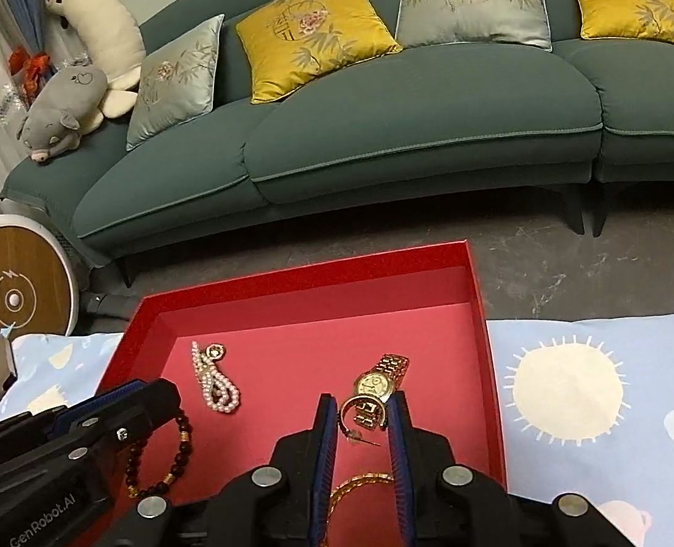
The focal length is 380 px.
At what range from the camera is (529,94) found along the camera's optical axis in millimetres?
555

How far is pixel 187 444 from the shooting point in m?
0.211

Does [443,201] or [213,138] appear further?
[443,201]

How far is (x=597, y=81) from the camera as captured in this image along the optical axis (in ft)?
1.713

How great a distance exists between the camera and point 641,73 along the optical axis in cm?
48.1

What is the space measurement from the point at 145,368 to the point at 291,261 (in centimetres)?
78.0

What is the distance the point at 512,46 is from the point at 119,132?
1.300 m

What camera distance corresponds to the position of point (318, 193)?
2.525ft

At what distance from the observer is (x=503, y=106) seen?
1.865 feet

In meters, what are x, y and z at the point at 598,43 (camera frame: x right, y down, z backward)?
(0.597, -0.565, -0.617)

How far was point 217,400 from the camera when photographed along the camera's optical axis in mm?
232

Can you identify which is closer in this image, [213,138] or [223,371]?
[223,371]

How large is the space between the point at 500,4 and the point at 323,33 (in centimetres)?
46.8

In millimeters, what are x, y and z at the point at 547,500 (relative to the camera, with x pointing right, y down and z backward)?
(93, 100, -128)

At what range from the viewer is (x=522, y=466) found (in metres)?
0.145

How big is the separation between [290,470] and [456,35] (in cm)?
104.0

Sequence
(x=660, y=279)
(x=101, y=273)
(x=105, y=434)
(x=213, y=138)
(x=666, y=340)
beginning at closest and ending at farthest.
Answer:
(x=105, y=434) < (x=666, y=340) < (x=660, y=279) < (x=213, y=138) < (x=101, y=273)

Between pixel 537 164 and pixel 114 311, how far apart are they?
126.4 cm

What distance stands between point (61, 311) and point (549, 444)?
1.322 meters

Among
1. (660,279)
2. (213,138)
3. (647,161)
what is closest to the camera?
(647,161)

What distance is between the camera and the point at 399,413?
10.4cm

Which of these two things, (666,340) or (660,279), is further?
(660,279)

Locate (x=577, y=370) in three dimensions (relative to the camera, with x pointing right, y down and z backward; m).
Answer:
(0.127, 0.050, -0.168)
